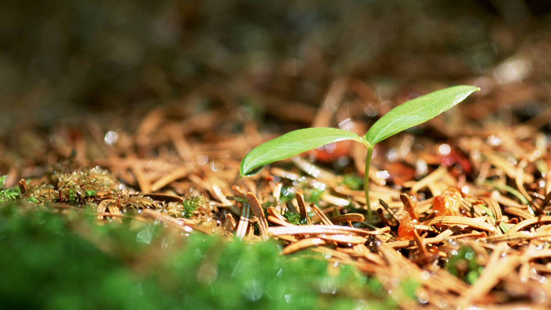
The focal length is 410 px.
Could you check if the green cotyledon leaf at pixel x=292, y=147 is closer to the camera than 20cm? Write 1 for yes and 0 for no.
1
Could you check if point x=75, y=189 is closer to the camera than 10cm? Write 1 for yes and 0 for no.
1
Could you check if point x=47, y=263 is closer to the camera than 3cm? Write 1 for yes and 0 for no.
0
